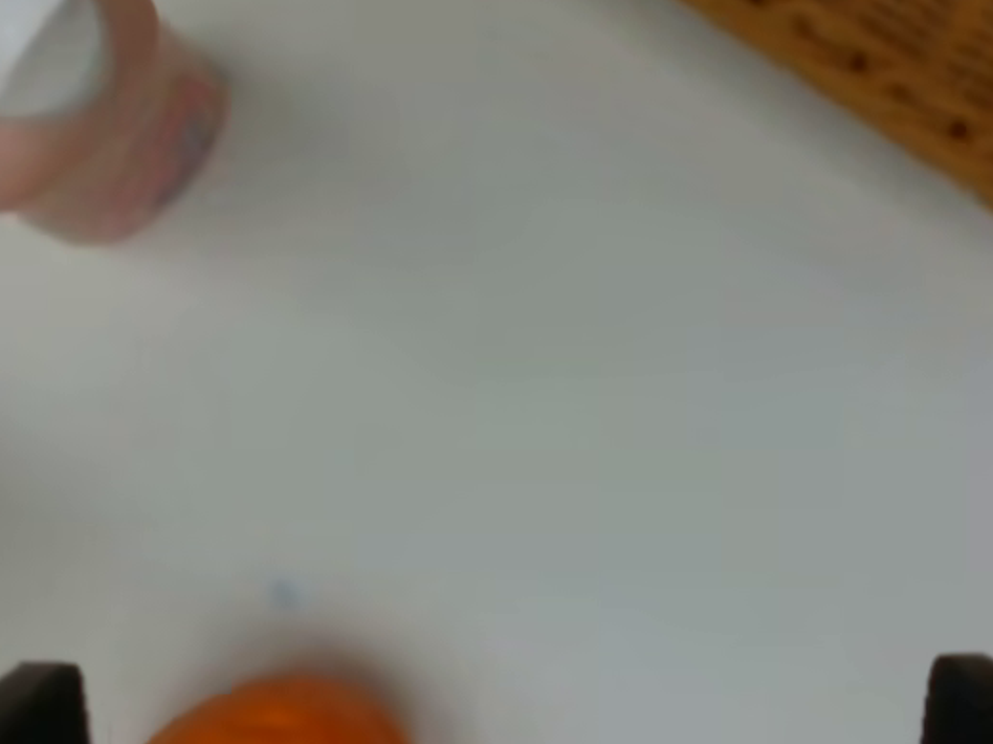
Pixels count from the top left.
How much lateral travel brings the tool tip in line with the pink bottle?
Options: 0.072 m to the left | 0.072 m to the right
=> 0.072 m to the left
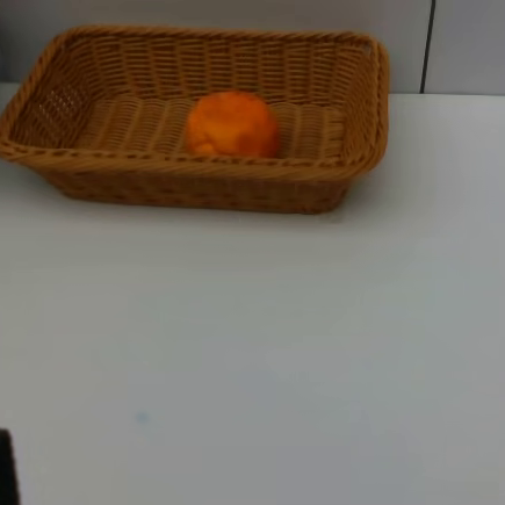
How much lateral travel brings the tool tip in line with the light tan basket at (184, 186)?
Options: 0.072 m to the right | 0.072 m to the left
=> 0.072 m to the left
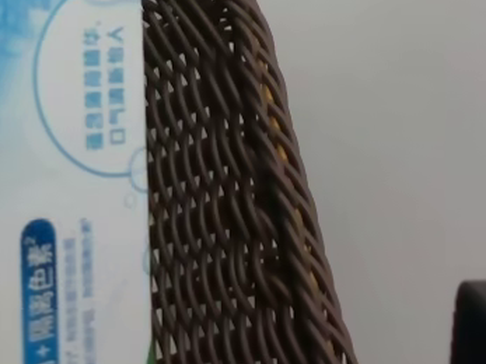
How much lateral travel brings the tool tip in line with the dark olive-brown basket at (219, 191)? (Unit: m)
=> 0.010 m to the right
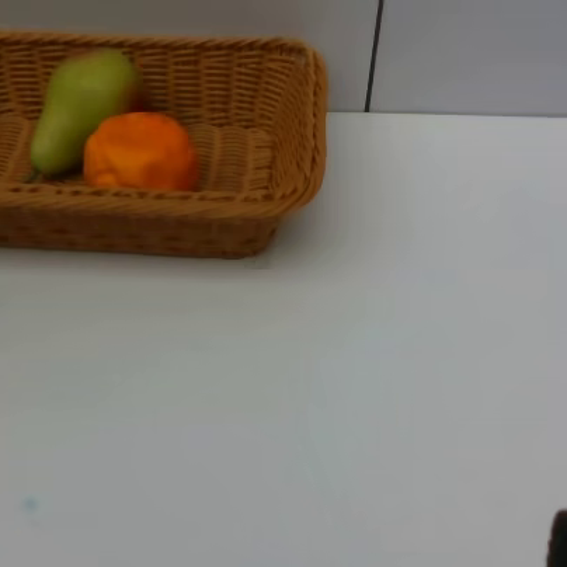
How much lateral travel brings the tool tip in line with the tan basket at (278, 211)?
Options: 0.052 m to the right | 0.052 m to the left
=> 0.052 m to the right
